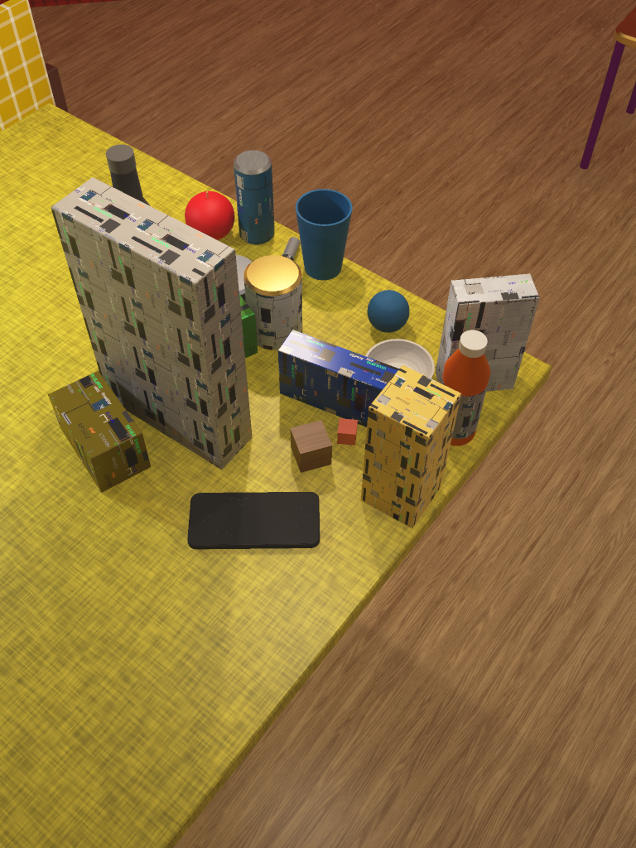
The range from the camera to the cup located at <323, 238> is 1.2 m.
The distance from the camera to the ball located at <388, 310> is 1.2 m.
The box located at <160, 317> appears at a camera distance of 0.9 m.
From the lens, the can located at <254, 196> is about 1.2 m away.
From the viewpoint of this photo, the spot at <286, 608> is 1.0 m away.
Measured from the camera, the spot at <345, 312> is 1.2 m away.
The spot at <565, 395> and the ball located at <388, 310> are 1.3 m apart.
